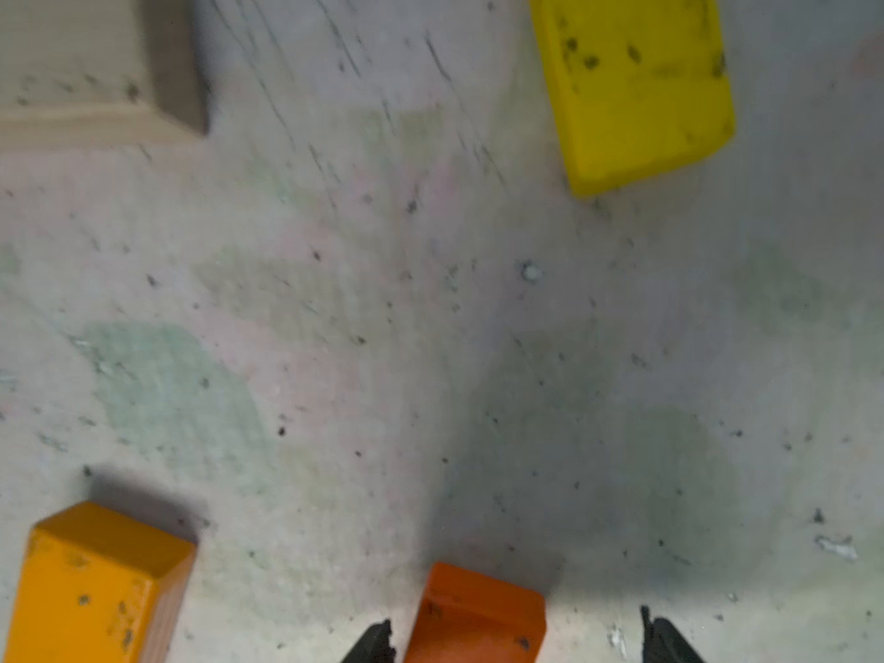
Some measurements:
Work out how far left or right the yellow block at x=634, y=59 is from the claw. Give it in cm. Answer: 2.1 centimetres right
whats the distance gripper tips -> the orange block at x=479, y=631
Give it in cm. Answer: 0.7 centimetres
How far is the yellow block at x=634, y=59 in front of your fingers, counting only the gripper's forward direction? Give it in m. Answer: 0.029 metres
